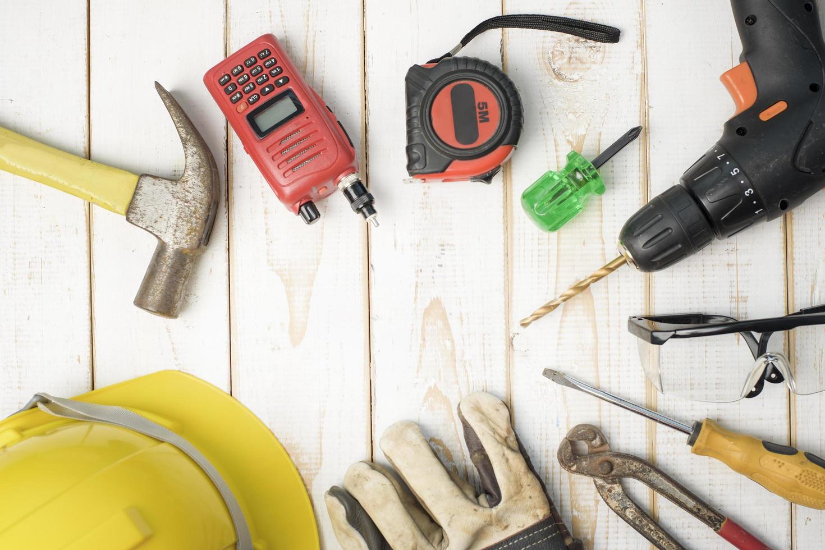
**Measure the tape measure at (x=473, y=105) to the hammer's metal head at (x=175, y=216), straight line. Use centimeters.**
Estimated: 18.3 cm.

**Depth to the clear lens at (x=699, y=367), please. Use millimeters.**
The depth is 399 mm.

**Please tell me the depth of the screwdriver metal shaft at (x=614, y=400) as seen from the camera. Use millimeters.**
Somewhere near 394 mm.

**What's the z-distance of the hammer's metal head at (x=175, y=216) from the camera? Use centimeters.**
It's about 38.0 cm away.

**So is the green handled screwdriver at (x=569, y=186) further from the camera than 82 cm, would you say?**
No

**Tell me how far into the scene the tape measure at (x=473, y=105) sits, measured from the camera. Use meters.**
About 0.367 m.

